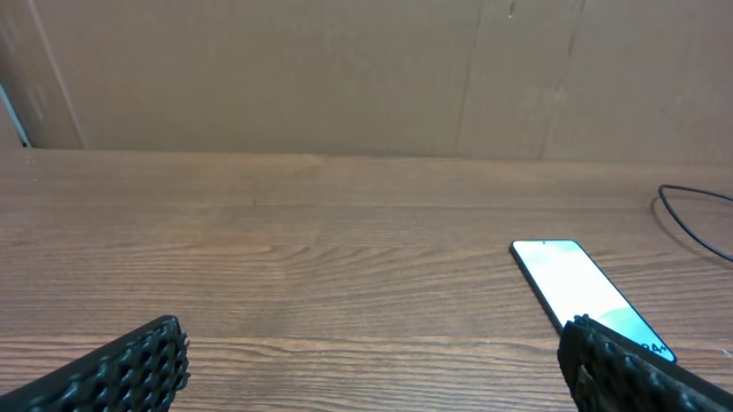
Question: Measure the sideways offset of the phone from the jaws.
Answer: right by 19.2 centimetres

Question: What is the depth gap between the gripper fingertips and the phone, along the approach direction only?
Answer: approx. 20.5 centimetres

